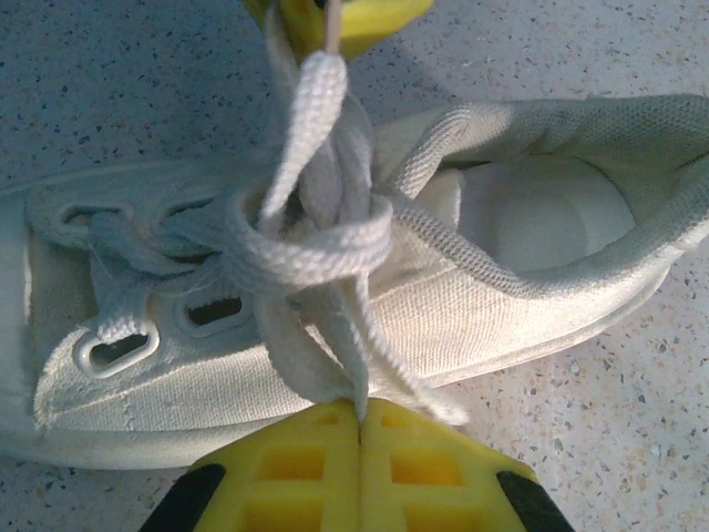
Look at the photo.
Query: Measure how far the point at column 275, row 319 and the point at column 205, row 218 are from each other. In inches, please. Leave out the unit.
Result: 1.3
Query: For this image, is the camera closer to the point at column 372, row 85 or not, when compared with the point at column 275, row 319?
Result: No
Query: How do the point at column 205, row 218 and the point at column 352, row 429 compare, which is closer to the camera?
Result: point at column 352, row 429
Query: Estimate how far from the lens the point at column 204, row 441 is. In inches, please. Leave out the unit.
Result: 4.7
